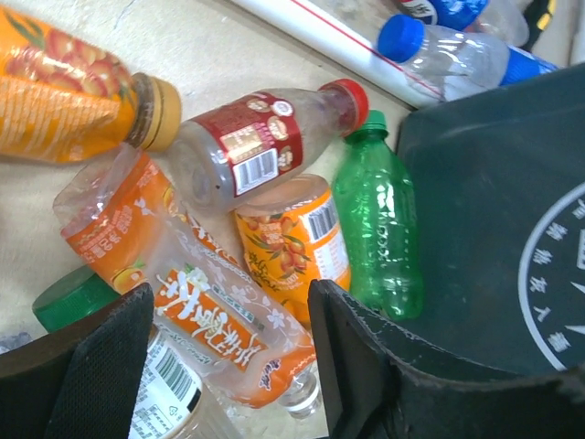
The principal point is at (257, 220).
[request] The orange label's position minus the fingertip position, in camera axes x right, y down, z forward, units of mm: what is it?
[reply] (-13, 24, 53)
